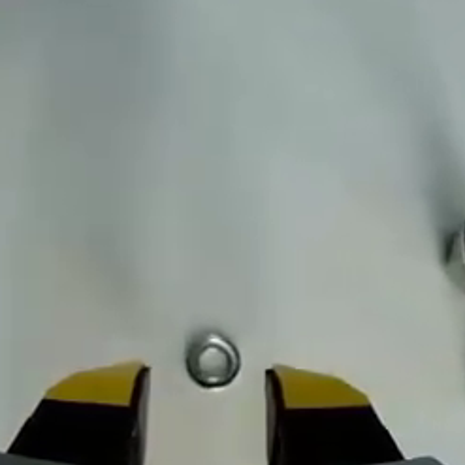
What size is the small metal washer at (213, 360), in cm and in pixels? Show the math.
Physical span: about 2.0 cm
Edges: (185, 360), (240, 360)
Apparent span = 240 - 185 = 55 px
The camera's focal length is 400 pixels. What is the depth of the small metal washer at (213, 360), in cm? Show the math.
Distance = focal length * physical span / apparent span = 400 * 2.0 / 55 = 14.5 cm
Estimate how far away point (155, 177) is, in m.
0.162
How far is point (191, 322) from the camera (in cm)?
14.1
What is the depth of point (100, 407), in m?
0.080
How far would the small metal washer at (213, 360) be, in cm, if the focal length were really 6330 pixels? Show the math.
Distance = focal length * physical span / apparent span = 6330 * 2.0 / 55 = 230.2 cm
